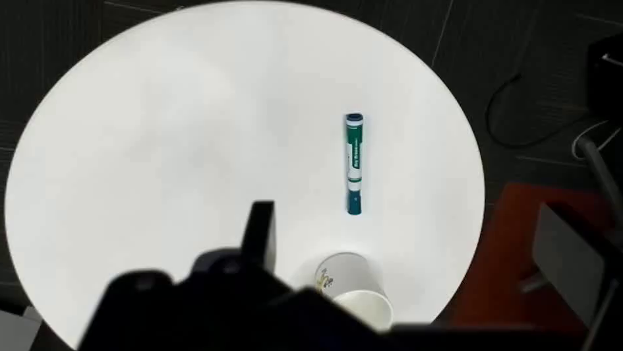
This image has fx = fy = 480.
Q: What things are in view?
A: A green and white marker and a white cup are on a round white table, with a dark floor, a cable and a reddish-orange object beside it.
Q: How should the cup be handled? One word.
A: Gently
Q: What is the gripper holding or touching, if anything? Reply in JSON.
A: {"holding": null, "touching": null}
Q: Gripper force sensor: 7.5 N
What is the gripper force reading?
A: 7.5 N
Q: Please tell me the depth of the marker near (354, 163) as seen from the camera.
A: 56.8 cm
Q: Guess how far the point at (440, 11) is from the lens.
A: 131.0 cm
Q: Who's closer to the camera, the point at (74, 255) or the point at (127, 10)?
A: The point at (74, 255)
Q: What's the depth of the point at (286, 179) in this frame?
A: 59.4 cm
